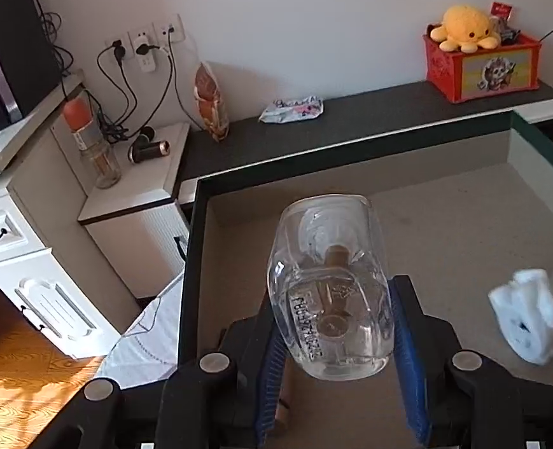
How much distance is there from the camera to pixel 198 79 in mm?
1063

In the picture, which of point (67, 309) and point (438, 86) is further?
point (438, 86)

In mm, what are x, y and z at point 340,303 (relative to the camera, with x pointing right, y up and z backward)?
(14, -18, -88)

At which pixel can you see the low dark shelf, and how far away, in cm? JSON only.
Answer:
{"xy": [377, 104], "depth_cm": 110.6}

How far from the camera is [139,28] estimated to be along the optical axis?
1031mm

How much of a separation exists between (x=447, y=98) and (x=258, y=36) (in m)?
0.61

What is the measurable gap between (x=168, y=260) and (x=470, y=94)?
3.310 ft

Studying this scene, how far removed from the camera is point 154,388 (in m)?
0.08

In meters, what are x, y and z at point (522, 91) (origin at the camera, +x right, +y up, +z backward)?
(0.755, 0.405, -0.992)

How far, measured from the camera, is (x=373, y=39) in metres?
1.09

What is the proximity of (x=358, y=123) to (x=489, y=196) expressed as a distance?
79.5cm

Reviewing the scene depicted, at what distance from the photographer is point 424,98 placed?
1.08m

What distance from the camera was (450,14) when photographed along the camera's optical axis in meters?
0.91

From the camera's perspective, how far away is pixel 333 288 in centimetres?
8.9

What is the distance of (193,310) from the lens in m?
0.23

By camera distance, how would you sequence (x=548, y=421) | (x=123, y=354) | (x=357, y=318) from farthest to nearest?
1. (x=123, y=354)
2. (x=357, y=318)
3. (x=548, y=421)

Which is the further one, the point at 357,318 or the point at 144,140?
the point at 144,140

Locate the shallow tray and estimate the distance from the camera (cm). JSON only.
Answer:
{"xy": [472, 226], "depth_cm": 27.7}

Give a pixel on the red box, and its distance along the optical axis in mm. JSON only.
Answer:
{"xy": [484, 66], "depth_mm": 942}

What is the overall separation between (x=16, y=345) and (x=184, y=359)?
1544 mm
